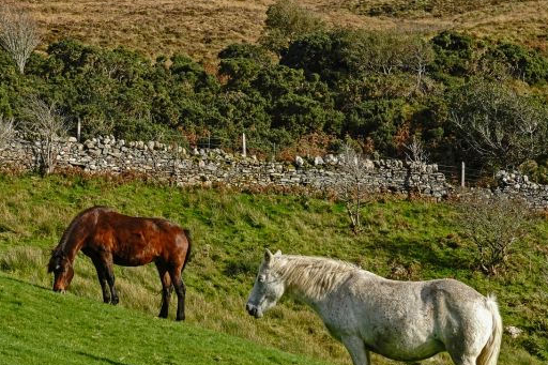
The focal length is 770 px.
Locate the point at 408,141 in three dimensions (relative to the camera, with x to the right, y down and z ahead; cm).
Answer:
(862, -267, 5128)

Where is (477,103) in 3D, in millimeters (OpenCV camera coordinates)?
(13202, -5211, 52030)

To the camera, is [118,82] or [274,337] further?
[118,82]

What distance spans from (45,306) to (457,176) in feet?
105

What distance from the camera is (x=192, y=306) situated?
2583 cm

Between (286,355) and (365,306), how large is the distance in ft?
23.9

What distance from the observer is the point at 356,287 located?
14.1 metres

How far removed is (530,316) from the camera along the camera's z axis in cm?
3202

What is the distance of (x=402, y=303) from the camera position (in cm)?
1351

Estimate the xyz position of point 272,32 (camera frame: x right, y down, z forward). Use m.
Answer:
(-0.18, -15.11, 77.69)

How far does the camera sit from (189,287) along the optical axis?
30.6 meters

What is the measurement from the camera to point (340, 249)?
37084 millimetres

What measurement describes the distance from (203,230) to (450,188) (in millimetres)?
15279

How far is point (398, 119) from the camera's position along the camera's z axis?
176 feet

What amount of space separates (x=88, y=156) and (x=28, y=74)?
71.5 ft

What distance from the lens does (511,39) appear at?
76516 millimetres

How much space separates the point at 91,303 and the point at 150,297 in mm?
4822

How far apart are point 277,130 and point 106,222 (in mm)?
29261

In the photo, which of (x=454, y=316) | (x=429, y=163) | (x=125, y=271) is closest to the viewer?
(x=454, y=316)

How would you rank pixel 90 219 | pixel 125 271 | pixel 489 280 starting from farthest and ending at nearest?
pixel 489 280, pixel 125 271, pixel 90 219

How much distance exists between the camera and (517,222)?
36.7 meters

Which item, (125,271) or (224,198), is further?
(224,198)
